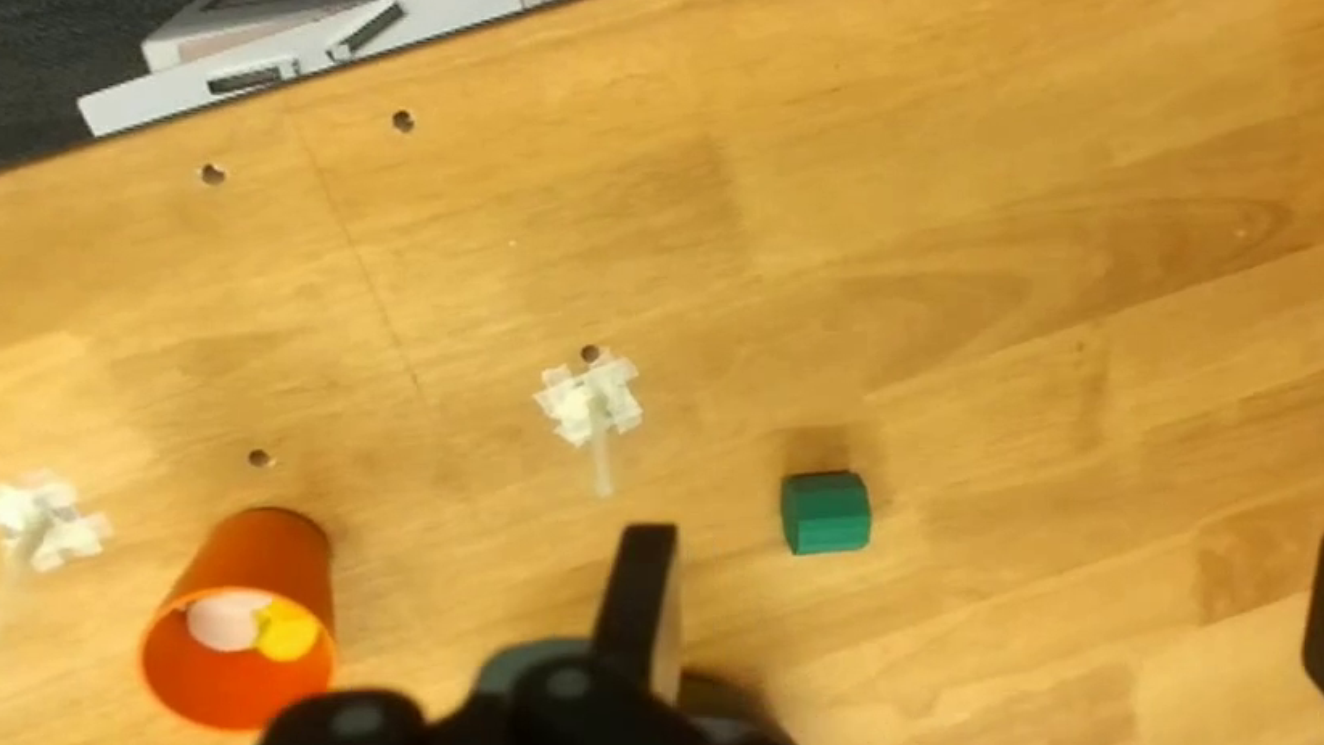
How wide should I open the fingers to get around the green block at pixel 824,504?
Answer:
approx. 4.3 cm
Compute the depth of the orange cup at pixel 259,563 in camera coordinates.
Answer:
approx. 50.7 cm
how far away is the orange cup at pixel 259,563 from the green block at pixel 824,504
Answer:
approx. 25.5 cm
